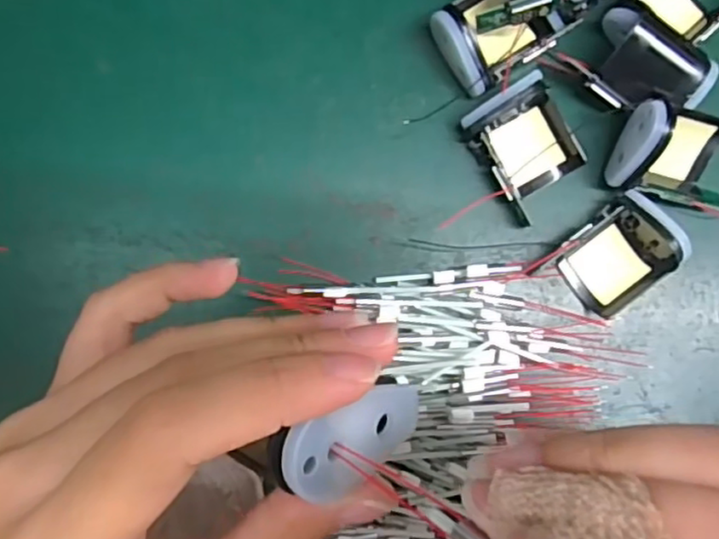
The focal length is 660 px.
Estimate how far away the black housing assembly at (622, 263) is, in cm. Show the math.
Edge pixels: (575, 297), (669, 215)
Actual size ~ 5.0 cm
Size in the image = sqrt((669 - 575)**2 + (297 - 215)**2) = 125 px
Distance from the camera = focal length * actual size / size in the image = 660 * 5.0 / 125 = 26.4 cm
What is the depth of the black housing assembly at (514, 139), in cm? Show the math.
Edge pixels: (461, 118), (530, 224)
Actual size ~ 5.1 cm
Size in the image = sqrt((530 - 461)**2 + (224 - 118)**2) = 126 px
Distance from the camera = focal length * actual size / size in the image = 660 * 5.1 / 126 = 26.7 cm
